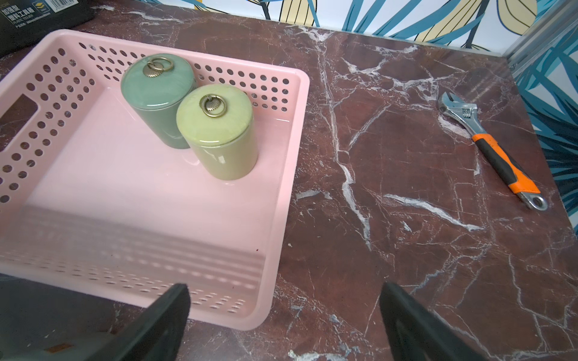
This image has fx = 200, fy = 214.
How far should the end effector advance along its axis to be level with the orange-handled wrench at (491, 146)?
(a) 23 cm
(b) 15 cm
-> a
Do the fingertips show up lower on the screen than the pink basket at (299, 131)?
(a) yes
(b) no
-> a
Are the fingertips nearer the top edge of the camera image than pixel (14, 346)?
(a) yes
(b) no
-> a
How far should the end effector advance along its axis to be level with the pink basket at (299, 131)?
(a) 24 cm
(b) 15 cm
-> b
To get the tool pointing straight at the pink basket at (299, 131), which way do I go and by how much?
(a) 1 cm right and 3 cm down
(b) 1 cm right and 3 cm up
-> b
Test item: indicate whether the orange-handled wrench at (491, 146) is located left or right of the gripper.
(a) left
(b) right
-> b
